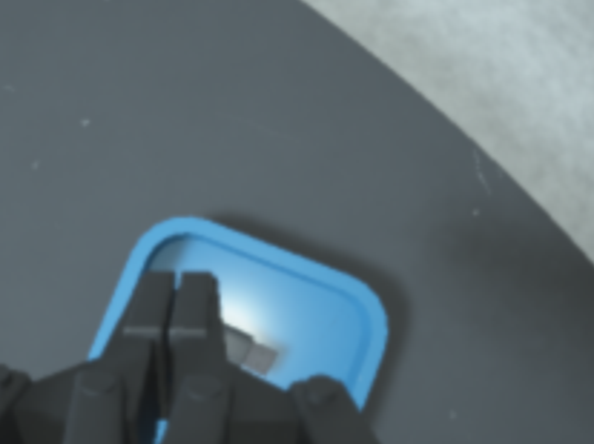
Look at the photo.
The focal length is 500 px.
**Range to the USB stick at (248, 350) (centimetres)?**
Approximately 20.6 centimeters

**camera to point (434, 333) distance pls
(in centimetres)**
Approximately 23.2 centimeters

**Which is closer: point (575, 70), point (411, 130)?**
Point (411, 130)

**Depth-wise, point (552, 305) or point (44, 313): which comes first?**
Point (44, 313)

